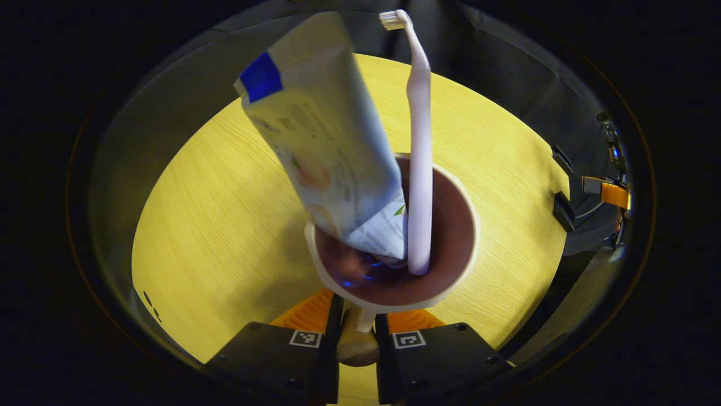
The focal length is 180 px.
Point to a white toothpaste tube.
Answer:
(321,141)

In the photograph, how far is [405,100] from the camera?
0.238 m

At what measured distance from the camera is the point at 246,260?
0.522 feet

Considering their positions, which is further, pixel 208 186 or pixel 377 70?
pixel 377 70

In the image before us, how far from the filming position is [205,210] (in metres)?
0.174

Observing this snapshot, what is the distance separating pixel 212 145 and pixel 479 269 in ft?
1.392

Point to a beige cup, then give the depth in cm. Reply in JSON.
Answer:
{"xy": [450, 225], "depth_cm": 8.6}

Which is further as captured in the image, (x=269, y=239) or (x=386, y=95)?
(x=386, y=95)

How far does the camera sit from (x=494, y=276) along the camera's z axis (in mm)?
161

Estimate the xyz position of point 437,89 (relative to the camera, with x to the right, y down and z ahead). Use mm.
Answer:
(158, -269, 263)

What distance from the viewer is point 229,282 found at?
0.495ft

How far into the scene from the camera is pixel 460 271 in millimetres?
67

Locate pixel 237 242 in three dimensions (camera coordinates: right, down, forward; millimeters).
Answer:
(-135, 45, 165)

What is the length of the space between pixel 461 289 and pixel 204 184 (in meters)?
0.361

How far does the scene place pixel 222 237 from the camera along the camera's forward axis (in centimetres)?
16.5

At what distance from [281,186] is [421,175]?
0.157m

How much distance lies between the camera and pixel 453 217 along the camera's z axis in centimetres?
8.4

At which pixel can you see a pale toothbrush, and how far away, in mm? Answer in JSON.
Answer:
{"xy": [419, 169], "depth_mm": 75}

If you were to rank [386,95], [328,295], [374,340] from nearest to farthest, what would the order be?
[374,340]
[328,295]
[386,95]

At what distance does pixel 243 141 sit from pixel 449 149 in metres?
0.288
